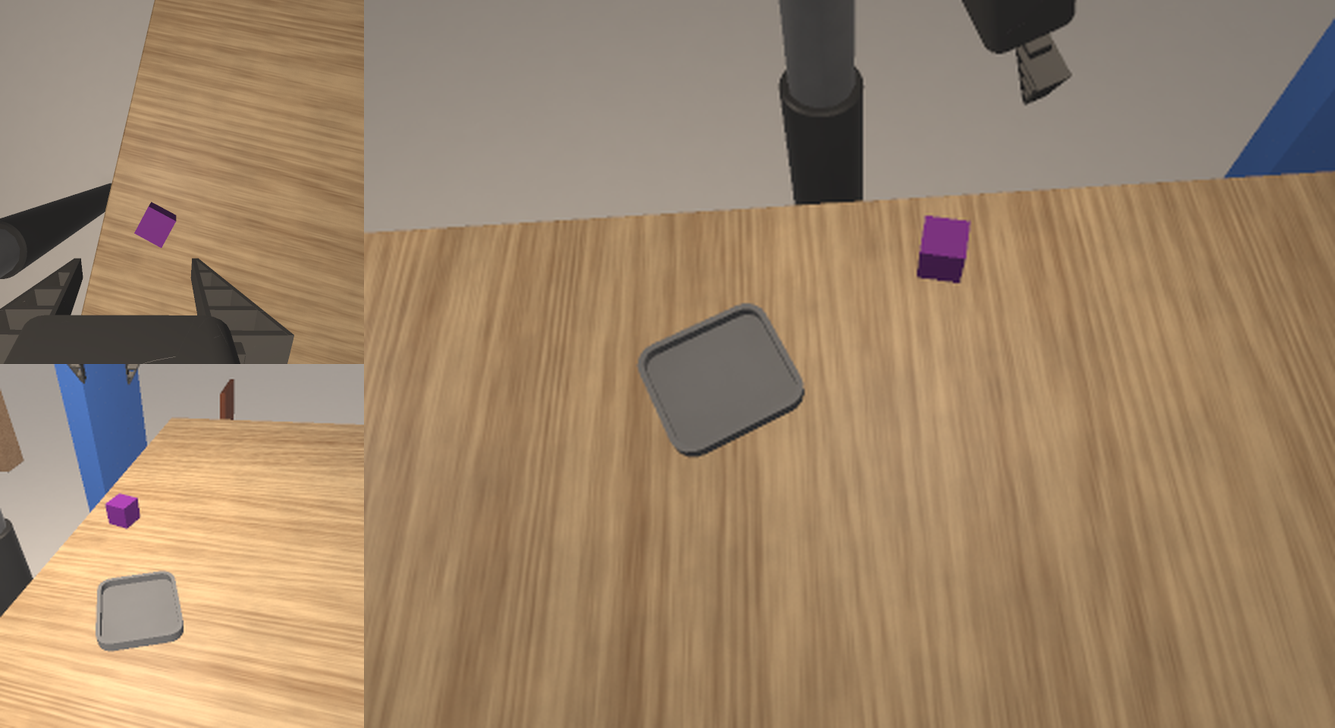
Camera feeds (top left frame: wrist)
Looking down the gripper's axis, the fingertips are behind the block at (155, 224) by 18.3 cm.
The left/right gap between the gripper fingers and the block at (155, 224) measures 1.3 cm to the right.
